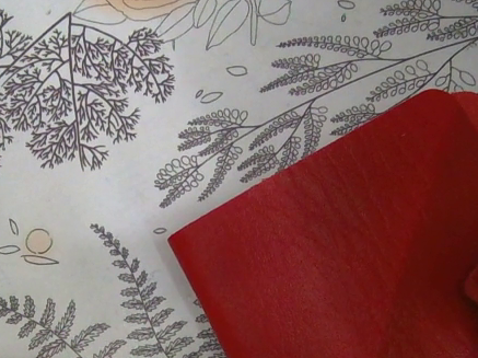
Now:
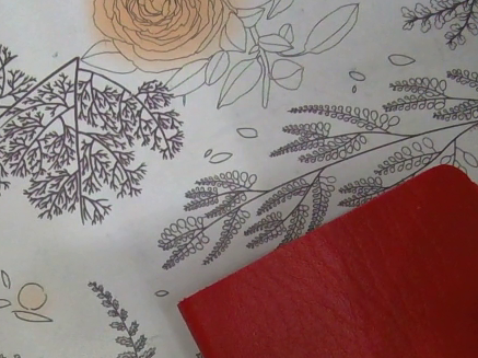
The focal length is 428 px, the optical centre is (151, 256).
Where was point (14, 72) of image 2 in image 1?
[11, 33]
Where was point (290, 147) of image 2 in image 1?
[280, 81]
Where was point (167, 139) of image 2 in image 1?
[159, 84]
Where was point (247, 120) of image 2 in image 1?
[236, 59]
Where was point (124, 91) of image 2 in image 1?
[115, 41]
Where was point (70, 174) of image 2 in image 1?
[68, 124]
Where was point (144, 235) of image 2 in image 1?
[141, 177]
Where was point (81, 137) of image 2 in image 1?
[77, 88]
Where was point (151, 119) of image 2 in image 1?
[142, 66]
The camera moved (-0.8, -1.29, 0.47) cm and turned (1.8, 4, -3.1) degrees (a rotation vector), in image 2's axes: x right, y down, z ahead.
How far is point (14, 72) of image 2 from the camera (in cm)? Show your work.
Match in image 1: (11, 33)
Lens distortion: small
With the camera's turn undone = (11, 33) rotated by (-1.8, -4, 3.1) degrees = (-8, 37)
Shift in y = 37 - 72 = -35 px
Pixels from centre = 37 - 256 = -219 px
Depth = (focal length * move down - pixels from centre * move ahead) / shift = (428 * (-1.29) - (-219) * 0.47) / (-35) = (-552.12 - (-102.93)) / (-35) = -449.19 / (-35) = 12.8 cm
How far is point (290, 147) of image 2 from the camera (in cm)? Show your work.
Match in image 1: (280, 81)
Lens distortion: small
With the camera's turn undone = (280, 81) rotated by (-1.8, -4, 3.1) degrees = (255, 106)
Shift in y = 106 - 147 = -41 px
Pixels from centre = 106 - 256 = -150 px
Depth = (focal length * move down - pixels from centre * move ahead) / shift = (428 * (-1.29) - (-150) * 0.47) / (-41) = (-552.12 - (-70.5)) / (-41) = -481.62 / (-41) = 11.7 cm
